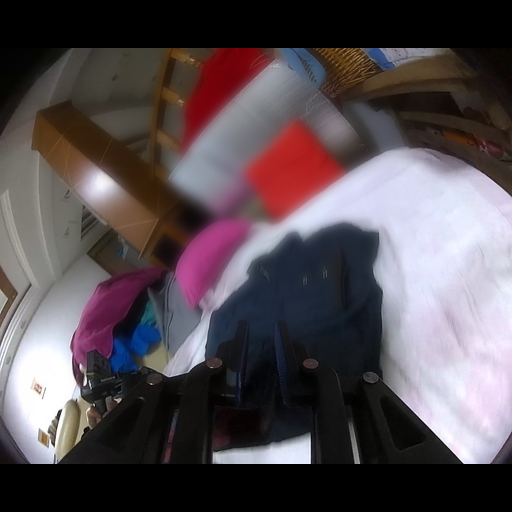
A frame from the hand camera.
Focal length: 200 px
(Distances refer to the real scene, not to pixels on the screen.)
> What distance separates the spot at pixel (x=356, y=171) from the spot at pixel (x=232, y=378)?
71.3 centimetres.
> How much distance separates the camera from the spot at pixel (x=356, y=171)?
55.3 centimetres.
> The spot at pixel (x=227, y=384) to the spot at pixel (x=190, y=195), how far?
121.3 centimetres.
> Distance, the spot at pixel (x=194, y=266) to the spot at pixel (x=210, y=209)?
57.4 centimetres.
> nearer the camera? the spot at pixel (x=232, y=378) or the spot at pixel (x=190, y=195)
The spot at pixel (x=232, y=378).
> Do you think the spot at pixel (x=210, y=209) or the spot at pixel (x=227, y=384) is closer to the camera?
The spot at pixel (x=227, y=384).
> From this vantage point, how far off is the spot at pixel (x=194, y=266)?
71.8 centimetres.
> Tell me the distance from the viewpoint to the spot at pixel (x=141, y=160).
105.4 centimetres.
